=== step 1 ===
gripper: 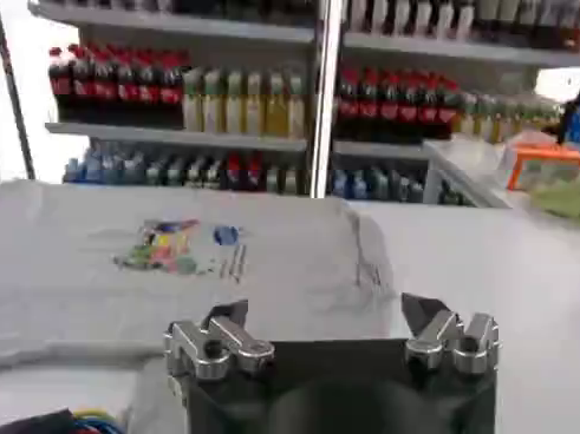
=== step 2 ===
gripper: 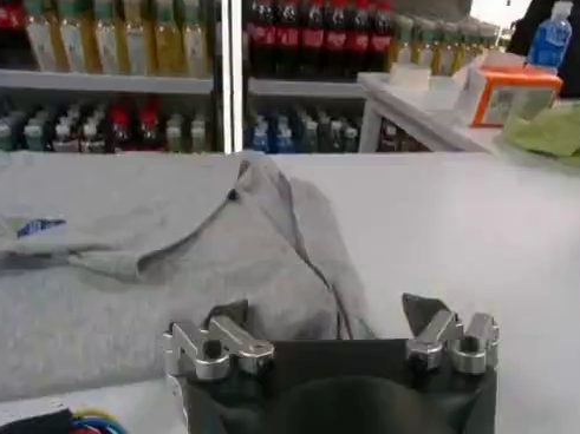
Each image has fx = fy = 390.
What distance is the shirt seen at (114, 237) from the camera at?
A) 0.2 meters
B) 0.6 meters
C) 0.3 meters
C
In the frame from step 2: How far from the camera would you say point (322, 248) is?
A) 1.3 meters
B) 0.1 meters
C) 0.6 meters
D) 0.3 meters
D
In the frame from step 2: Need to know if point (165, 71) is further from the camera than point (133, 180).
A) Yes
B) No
A
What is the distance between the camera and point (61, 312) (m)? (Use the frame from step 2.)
0.2 meters
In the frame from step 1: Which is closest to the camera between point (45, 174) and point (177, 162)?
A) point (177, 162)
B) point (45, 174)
A
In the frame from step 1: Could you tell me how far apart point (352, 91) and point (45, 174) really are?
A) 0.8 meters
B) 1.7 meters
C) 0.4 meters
B
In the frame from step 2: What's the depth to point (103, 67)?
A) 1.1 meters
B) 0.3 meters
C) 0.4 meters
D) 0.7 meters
A
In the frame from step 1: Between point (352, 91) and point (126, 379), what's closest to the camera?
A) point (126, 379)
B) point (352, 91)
A
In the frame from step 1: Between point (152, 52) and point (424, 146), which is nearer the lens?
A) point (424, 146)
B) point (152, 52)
A
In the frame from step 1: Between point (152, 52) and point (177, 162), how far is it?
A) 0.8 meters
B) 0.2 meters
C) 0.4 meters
C
